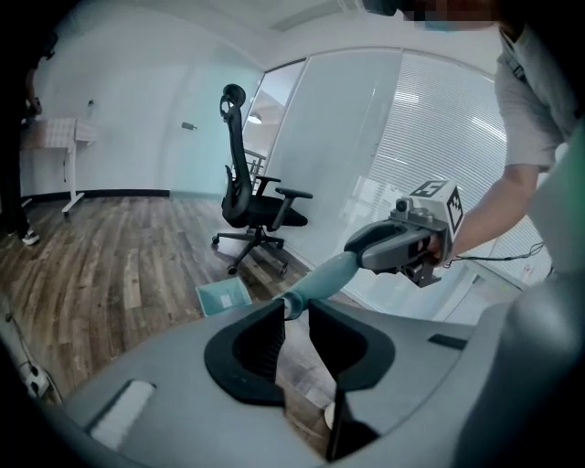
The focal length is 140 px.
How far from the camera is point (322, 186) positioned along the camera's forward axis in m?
1.183

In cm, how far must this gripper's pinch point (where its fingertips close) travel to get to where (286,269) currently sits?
103.5

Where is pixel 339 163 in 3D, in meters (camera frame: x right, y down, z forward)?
(0.385, -0.588, 1.063)

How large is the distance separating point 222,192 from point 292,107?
1.736m

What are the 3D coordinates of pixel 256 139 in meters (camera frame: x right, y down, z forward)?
(-0.667, -1.662, 2.137)

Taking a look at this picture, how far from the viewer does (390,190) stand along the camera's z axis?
2.836ft

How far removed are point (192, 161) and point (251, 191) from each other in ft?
5.521

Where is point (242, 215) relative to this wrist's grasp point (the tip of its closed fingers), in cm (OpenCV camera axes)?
(-31.6, -15.8, 68.6)

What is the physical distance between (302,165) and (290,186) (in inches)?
9.28

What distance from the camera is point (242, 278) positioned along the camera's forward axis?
90.2cm

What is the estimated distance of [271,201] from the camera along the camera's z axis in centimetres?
121.4

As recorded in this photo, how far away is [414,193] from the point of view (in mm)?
177

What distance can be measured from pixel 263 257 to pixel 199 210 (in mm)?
1140

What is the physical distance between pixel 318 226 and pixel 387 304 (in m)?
0.892

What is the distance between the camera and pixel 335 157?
1077 millimetres

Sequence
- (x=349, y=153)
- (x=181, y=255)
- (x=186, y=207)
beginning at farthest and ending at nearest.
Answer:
(x=186, y=207), (x=349, y=153), (x=181, y=255)

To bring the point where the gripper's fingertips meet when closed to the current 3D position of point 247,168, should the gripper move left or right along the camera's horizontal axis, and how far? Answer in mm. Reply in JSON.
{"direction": "left", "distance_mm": 266}

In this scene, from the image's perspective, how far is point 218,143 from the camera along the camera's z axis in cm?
172.3

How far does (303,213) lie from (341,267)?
1.207m

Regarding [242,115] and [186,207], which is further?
[242,115]

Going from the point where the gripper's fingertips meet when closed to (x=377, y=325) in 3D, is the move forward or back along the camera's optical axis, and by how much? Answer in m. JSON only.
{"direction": "back", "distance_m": 0.052}

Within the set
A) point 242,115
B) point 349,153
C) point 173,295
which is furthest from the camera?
point 242,115

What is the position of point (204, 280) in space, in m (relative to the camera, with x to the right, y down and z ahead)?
(-0.563, 0.299, 0.755)

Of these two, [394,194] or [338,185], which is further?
[338,185]

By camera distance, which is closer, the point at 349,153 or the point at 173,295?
the point at 173,295

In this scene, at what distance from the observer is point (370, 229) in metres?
0.193

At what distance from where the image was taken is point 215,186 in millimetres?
2065
